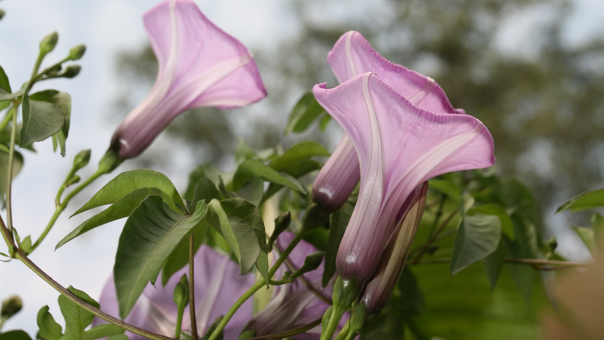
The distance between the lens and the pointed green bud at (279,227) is nine inches.
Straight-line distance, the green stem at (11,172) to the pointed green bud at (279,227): four inches.
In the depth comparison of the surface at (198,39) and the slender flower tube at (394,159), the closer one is the slender flower tube at (394,159).
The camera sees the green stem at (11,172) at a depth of nine inches.
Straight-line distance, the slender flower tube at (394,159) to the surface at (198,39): four inches.
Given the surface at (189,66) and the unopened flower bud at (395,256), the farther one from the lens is the surface at (189,66).
